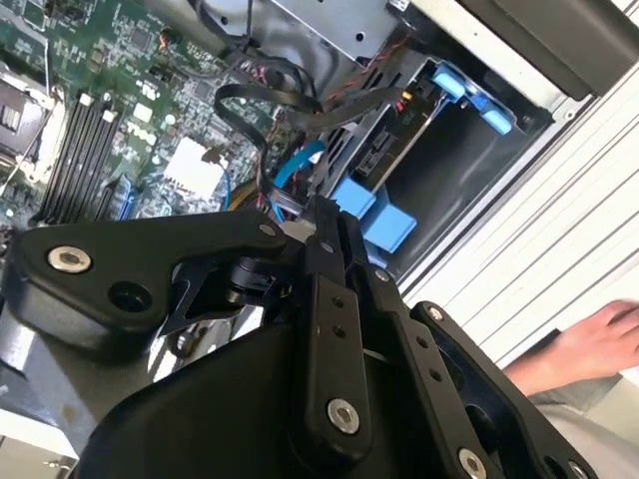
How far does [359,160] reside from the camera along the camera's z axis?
22.0 cm

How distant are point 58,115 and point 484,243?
422mm

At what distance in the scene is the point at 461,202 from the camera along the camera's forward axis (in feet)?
0.758

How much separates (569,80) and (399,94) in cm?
7.6

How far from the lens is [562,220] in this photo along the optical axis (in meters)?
0.391

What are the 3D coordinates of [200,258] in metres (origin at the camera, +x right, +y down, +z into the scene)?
(-0.027, 0.005, 0.091)

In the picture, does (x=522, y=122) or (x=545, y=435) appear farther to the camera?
(x=522, y=122)

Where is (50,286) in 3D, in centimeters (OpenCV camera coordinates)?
(-4.3, 0.8, 6.3)

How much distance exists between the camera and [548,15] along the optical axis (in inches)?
6.54

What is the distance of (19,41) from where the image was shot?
12.44 inches

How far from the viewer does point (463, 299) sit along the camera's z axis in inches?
17.60

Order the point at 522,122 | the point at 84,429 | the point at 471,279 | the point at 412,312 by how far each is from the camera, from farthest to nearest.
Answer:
the point at 471,279 > the point at 522,122 > the point at 412,312 > the point at 84,429

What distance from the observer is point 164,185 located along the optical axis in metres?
0.372

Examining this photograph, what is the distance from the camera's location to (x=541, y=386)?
2.094 feet

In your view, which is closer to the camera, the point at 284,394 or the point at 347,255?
the point at 284,394

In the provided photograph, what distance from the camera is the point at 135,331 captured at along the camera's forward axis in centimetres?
6.6

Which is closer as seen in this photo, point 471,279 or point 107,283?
point 107,283

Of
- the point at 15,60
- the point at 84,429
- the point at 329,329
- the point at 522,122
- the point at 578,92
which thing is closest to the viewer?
the point at 84,429

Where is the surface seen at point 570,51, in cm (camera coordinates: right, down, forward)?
(11.1, -8.2, 17.2)

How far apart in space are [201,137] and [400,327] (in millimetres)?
302

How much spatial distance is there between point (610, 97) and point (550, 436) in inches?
13.98

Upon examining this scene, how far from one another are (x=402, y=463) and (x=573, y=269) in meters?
0.437
